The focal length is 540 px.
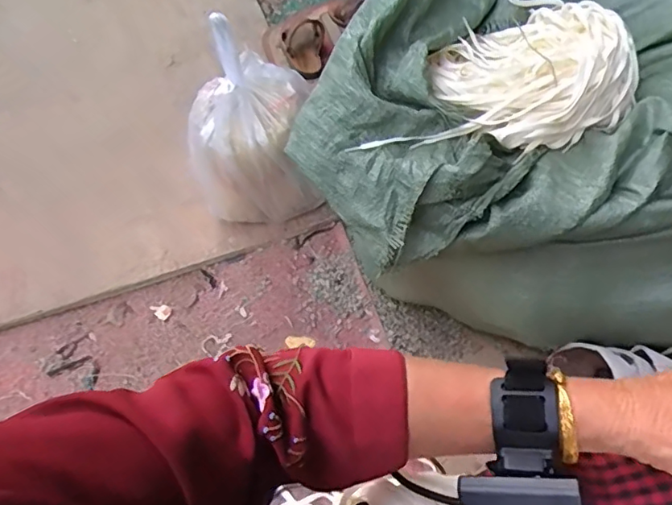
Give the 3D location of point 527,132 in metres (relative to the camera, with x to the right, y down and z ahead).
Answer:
(0.226, -0.142, 0.621)

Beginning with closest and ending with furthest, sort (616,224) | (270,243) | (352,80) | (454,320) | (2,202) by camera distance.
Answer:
(616,224), (352,80), (454,320), (270,243), (2,202)

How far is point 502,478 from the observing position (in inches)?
12.03

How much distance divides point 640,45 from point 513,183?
12.89 inches

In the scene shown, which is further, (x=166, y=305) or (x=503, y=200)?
(x=166, y=305)

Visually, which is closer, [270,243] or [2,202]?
[270,243]

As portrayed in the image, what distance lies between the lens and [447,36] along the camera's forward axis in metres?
0.679

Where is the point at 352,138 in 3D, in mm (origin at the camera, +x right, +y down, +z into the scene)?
(20, -136, 638)

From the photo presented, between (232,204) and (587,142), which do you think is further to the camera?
(232,204)

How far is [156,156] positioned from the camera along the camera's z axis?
4.869ft

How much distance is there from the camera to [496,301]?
2.433ft

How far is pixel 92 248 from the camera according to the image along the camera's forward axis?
1403 mm

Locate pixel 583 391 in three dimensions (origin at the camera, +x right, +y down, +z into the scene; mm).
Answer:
(137, 77, 294)

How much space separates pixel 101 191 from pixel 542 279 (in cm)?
121.1

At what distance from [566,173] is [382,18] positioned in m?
0.303

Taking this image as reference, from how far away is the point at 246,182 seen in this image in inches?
35.76

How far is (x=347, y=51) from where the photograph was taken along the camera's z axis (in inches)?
26.49

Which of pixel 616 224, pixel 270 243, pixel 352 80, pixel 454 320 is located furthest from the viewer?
pixel 270 243

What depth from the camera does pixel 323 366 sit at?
12.71 inches

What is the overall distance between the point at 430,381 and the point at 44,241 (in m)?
1.407

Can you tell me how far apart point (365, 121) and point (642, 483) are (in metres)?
0.454

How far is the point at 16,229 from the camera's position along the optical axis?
1.363 m

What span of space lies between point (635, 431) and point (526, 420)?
5.4cm
